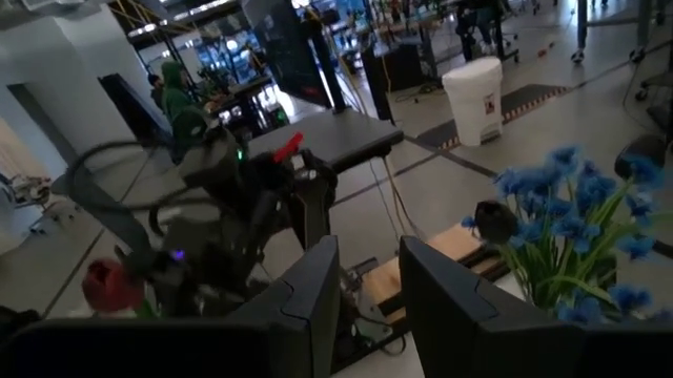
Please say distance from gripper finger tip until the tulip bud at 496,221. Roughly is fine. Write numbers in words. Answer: twenty-one centimetres
